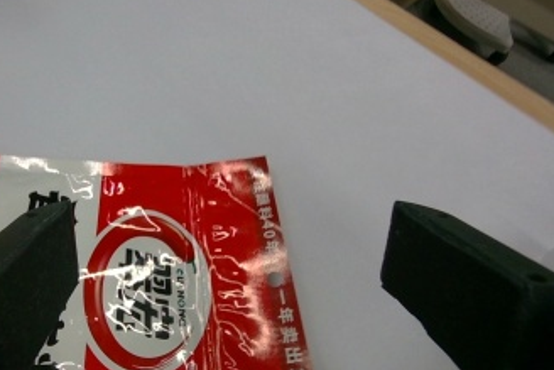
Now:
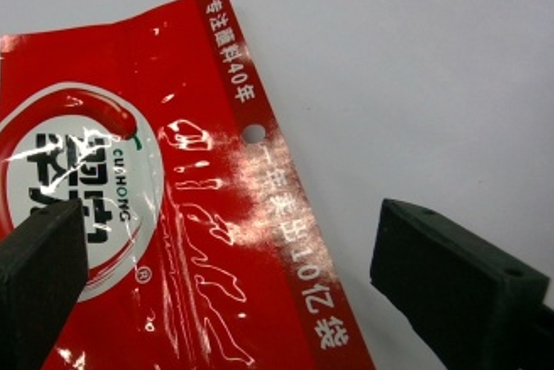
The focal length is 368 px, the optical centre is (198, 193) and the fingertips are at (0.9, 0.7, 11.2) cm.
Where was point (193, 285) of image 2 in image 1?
out of view
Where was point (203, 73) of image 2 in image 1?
[245, 223]
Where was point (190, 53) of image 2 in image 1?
[237, 205]
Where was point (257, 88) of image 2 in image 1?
[280, 245]
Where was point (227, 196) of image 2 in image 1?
[252, 321]
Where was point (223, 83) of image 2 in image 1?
[258, 235]
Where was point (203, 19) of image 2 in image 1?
[249, 181]
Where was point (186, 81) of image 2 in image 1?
[233, 227]
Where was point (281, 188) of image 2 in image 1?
[288, 323]
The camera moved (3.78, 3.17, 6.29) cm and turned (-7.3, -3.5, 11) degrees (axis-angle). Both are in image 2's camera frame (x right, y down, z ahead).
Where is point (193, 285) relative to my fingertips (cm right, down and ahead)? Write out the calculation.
Match in image 1: out of view, so can't triangulate
Depth ~ 11.1 cm
Right of the camera = (x - centre x) * depth / focal length = (193 - 198) * 11.1 / 368 = -0.2 cm
Down from the camera = (y - centre y) * depth / focal length = (285 - 193) * 11.1 / 368 = 2.8 cm
From the fingertips = (right, down, depth) - fingertips = (-0.2, 2.8, 11.1) - (0.9, 0.7, 11.2) = (-1.1, 2.1, -0.1) cm
Is that point where the fingertips would close? no
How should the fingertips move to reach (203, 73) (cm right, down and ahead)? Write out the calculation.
Match in image 1: (245, 223)
Lens distortion: small
Corrected for the turn = (245, 223) rotated by (7.3, 3.5, -11) degrees = (268, 165)
Shift in y = 165 - 73 = 92 px
Pixels from centre = 165 - 193 = -28 px
Depth = (focal length * move down - pixels from centre * move ahead) / shift = (368 * 3.17 - (-28) * 6.29) / 92 = (1166.56 - (-176.12)) / 92 = 1342.68 / 92 = 14.6 cm
Right of the camera = (x - centre x) * depth / focal length = (203 - 198) * 14.6 / 368 = 0.2 cm
Down from the camera = (y - centre y) * depth / focal length = (73 - 193) * 14.6 / 368 = -4.8 cm
From the fingertips = (right, down, depth) - fingertips = (0.2, -4.8, 14.6) - (0.9, 0.7, 11.2) = (-0.7, -5.5, 3.4) cm
Is that point where the fingertips would close? no
